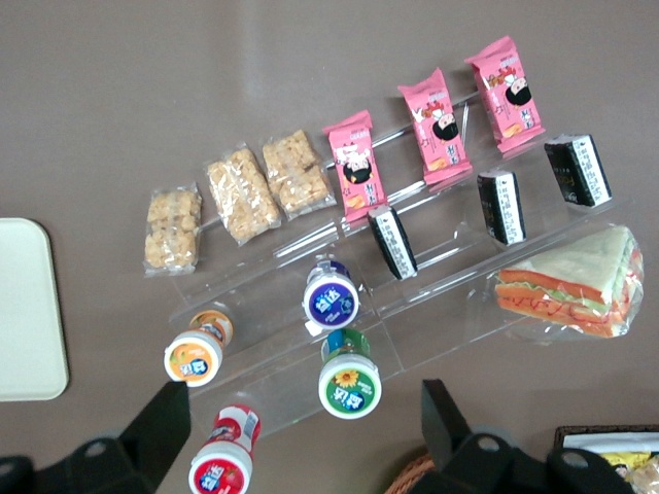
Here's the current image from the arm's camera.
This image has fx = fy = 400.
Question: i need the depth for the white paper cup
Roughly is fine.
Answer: This photo doesn't show any white paper cup.

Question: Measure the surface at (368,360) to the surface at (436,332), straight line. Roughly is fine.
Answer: About 26 centimetres.

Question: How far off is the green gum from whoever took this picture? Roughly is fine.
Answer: About 34 centimetres.

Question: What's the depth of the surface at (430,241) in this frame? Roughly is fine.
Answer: About 56 centimetres.

